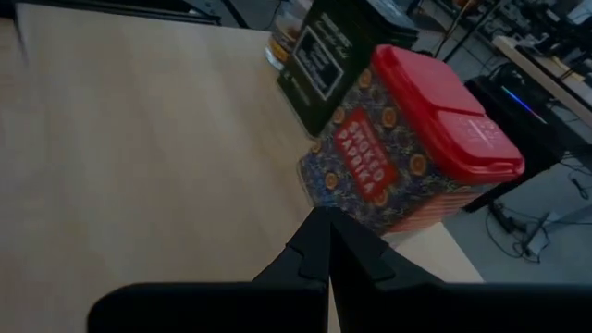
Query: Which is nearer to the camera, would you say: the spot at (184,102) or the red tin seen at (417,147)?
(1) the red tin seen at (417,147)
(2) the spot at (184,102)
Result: (1) the red tin seen at (417,147)
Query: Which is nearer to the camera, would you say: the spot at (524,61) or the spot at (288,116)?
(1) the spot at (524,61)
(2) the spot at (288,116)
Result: (2) the spot at (288,116)
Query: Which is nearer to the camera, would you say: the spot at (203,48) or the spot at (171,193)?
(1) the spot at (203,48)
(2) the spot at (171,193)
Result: (2) the spot at (171,193)
